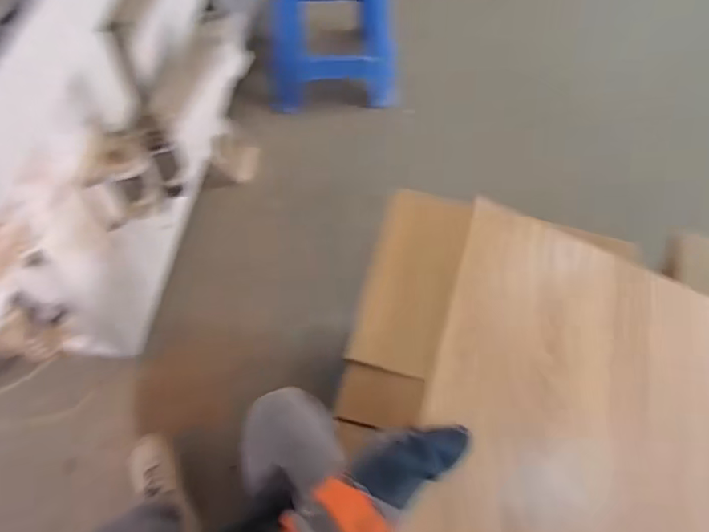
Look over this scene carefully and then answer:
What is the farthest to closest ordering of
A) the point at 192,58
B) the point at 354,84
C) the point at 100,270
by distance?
the point at 354,84 → the point at 192,58 → the point at 100,270

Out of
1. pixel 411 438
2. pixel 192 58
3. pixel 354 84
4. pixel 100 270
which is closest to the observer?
pixel 411 438

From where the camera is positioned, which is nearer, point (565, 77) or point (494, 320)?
point (494, 320)

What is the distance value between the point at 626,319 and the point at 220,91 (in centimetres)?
128.6

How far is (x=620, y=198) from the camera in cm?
122.5

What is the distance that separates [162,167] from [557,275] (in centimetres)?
78.1

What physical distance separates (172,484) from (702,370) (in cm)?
94.1

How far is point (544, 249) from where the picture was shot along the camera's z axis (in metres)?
0.489

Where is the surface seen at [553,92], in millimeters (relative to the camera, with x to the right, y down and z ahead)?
(534, -455, 1409)

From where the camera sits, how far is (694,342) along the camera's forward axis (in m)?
0.472

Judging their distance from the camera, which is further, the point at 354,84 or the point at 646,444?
the point at 354,84

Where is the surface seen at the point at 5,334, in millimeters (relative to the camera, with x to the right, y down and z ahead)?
(-586, 119, 906)

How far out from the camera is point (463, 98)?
5.273 ft

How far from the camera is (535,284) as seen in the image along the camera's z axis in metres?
0.467

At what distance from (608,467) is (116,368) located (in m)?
1.121

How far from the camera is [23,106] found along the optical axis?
593mm

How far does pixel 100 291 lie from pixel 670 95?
122.2 cm

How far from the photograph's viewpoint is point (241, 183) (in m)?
1.530

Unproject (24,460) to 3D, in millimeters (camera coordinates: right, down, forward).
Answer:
(-751, 450, 1199)

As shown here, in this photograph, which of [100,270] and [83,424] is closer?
[100,270]

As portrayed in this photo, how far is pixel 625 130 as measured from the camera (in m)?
1.208

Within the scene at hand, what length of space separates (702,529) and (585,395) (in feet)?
0.474

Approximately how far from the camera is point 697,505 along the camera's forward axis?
0.411 meters
